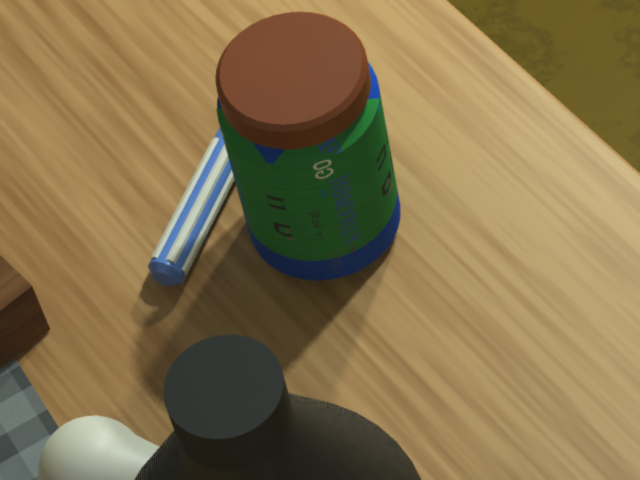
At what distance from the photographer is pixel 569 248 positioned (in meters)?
0.958

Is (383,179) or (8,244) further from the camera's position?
(8,244)

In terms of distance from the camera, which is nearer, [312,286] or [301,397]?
[301,397]

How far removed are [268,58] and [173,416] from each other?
0.351m

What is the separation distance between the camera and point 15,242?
998 millimetres

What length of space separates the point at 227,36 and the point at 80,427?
0.765ft

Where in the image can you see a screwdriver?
(193, 216)

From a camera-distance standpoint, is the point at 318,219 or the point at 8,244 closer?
the point at 318,219

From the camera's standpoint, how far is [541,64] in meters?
1.841

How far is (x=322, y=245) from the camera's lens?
93.7 centimetres

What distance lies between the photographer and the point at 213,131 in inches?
40.08

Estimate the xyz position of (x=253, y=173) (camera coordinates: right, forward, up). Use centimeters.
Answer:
(-2.6, 90.8, 2.6)

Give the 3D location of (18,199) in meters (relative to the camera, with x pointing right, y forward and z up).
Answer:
(-0.131, 1.011, 0.018)

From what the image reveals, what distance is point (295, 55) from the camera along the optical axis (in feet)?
2.948

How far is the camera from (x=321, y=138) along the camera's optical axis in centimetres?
88.7

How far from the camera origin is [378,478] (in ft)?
2.017

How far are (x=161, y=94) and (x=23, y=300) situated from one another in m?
0.137

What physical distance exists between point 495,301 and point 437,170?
0.237 feet
